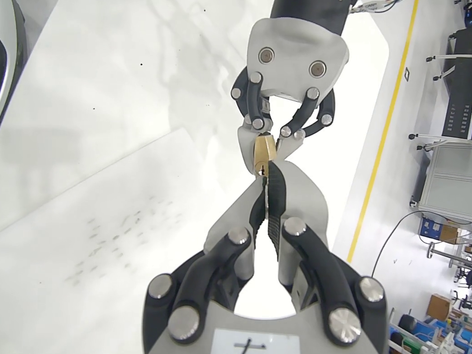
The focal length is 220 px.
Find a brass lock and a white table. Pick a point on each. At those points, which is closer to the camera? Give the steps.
Brass lock: at (264, 152), depth ≈ 18.9 cm
White table: at (101, 61), depth ≈ 22.8 cm
Compare the depths: 18.9 < 22.8
Answer: brass lock
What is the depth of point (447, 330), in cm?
422.4
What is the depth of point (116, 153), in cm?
25.0
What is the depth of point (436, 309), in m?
4.46
